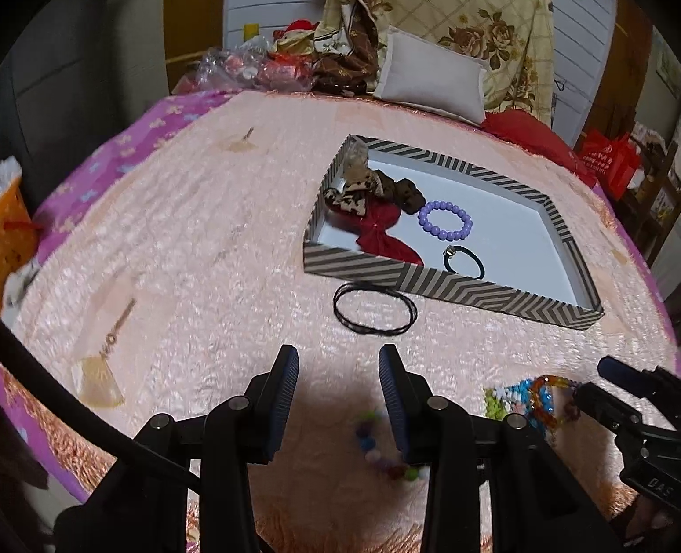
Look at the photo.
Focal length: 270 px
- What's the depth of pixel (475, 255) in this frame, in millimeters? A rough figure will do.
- 258 mm
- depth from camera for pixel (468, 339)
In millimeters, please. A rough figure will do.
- 201 mm
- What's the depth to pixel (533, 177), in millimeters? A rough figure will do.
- 444 mm
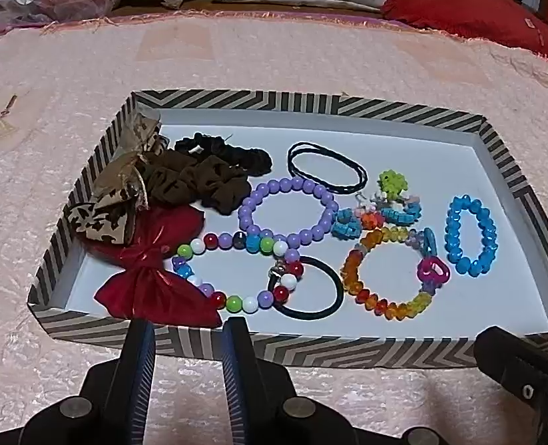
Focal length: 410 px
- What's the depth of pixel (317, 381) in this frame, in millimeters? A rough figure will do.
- 203 mm
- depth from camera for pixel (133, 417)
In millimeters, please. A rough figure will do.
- 75 mm
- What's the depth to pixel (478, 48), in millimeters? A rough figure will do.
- 561 mm
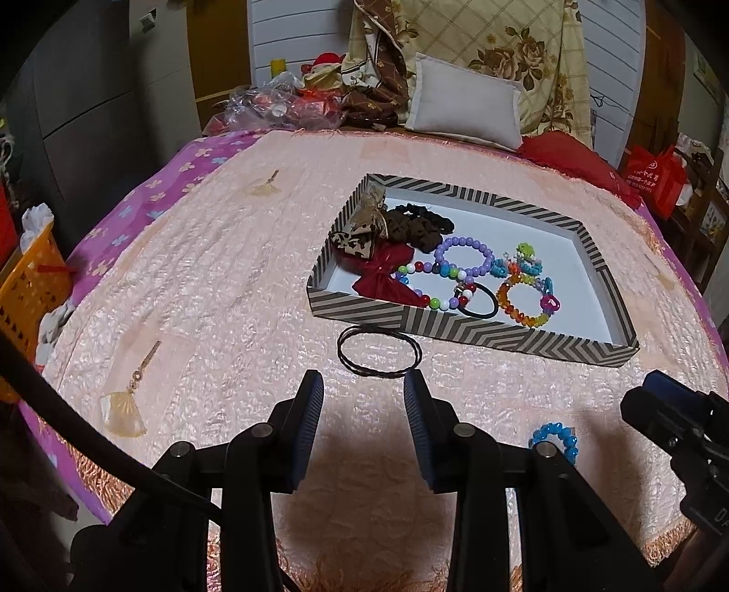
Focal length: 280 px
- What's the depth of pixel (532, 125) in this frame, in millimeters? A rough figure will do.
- 763 mm
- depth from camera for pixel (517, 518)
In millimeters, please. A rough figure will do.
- 130 mm
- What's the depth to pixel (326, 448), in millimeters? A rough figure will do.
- 171 mm
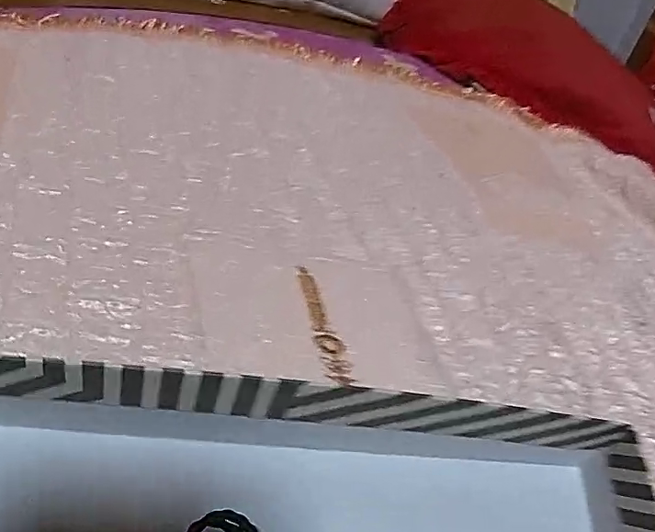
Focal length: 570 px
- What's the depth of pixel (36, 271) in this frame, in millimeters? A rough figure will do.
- 204 mm
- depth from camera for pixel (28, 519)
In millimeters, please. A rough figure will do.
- 133 mm
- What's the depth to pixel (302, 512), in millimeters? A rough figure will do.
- 165 mm
